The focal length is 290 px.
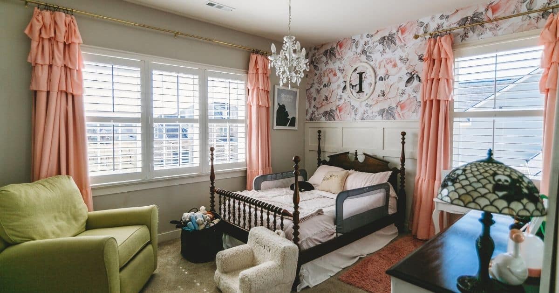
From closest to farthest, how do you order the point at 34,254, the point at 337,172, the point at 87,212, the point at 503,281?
the point at 503,281, the point at 34,254, the point at 87,212, the point at 337,172

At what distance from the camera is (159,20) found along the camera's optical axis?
3293 mm

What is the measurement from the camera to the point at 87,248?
1888 mm

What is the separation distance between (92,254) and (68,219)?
629mm

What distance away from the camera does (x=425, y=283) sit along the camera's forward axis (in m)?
1.13

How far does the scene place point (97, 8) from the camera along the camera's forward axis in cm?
288

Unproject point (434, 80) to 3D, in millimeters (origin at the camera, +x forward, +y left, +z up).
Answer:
(3285, -1777, 761)

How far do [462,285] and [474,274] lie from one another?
133mm

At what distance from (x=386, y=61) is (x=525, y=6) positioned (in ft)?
4.81

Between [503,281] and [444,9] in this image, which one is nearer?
[503,281]

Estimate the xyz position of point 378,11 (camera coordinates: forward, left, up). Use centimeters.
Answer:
(333, -116, 156)

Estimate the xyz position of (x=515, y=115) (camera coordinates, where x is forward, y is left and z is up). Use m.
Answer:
(2.89, -2.38, 0.32)

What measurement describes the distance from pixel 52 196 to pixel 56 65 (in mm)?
1180

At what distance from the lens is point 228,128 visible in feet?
13.0

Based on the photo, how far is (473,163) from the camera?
104cm

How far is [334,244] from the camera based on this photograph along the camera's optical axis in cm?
271

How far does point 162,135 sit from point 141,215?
1094mm

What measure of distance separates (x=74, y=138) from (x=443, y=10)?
4157 millimetres

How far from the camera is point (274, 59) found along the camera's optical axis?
8.62 ft

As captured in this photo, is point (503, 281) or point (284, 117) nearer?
point (503, 281)

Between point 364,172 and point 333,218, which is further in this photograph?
point 364,172

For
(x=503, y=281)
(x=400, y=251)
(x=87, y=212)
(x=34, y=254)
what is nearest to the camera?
(x=503, y=281)

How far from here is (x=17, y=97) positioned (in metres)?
2.54
